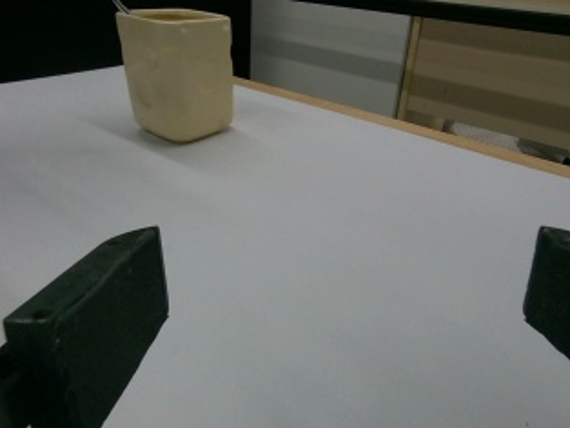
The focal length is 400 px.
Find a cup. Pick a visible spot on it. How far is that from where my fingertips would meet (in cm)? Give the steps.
Where the fingertips would meet: at (340, 240), depth ~ 11.2 cm
Cup: at (175, 40), depth ~ 32.7 cm
Ahead = object depth - fingertip depth = 32.7 - 11.2 = 21.5 cm
Right of the fingertips ~ -12.1 cm
Down from the fingertips ~ -15.3 cm
Straight-line distance = sqrt(ahead**2 + right**2 + down**2) = sqrt(21.5**2 + (-12.1)**2 + (-15.3)**2) = 29.0 cm
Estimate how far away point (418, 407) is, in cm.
16.4
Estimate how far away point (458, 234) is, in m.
0.28
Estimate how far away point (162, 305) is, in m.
0.09
